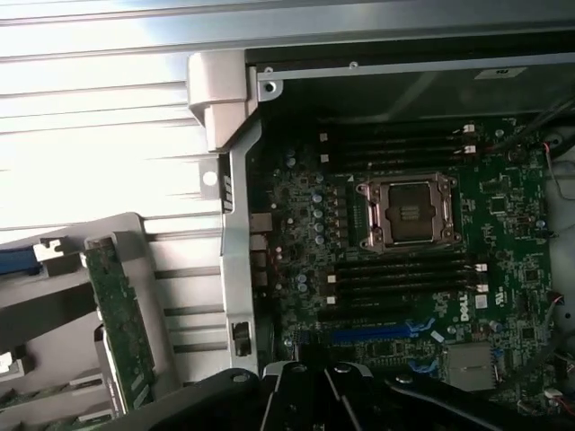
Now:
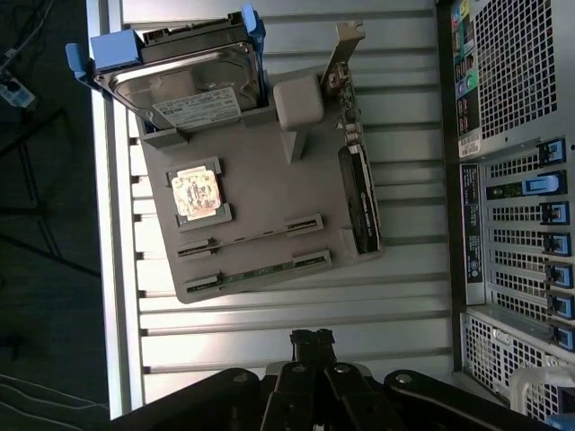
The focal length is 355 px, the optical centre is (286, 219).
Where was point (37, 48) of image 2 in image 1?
out of view
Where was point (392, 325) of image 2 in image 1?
out of view
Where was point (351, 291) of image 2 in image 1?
out of view
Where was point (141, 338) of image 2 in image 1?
out of view
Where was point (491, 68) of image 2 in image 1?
hidden
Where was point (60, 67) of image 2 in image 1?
out of view
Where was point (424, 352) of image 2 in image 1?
out of view
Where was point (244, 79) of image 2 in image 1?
out of view
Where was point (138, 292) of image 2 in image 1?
out of view
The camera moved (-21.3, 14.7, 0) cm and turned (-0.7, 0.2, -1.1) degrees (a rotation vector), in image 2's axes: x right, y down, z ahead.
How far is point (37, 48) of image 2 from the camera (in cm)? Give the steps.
In image 1: out of view, so can't triangulate
Estimated depth ≈ 120.3 cm
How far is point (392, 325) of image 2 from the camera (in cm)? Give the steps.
In image 1: out of view, so can't triangulate
Estimated depth ≈ 36.7 cm
